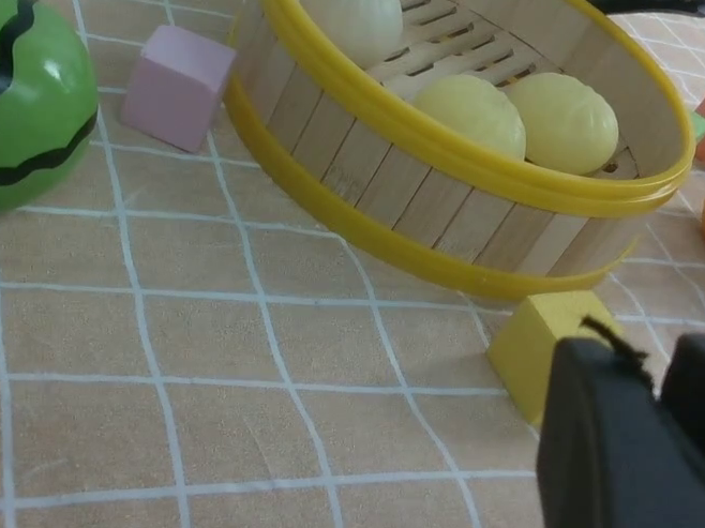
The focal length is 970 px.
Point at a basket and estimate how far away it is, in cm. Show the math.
Position in the image: (510, 230)
Edge pixels: (252, 0), (645, 218)
Size in the image = √((645 − 252)² + (218 − 0)²) = 449 px
Physical size ≈ 19.0 cm
Depth = focal length × physical size / size in the image = 970 × 19.0 / 449 = 41.0 cm
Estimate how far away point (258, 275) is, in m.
0.365
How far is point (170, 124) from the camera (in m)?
0.402
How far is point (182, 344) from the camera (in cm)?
32.4
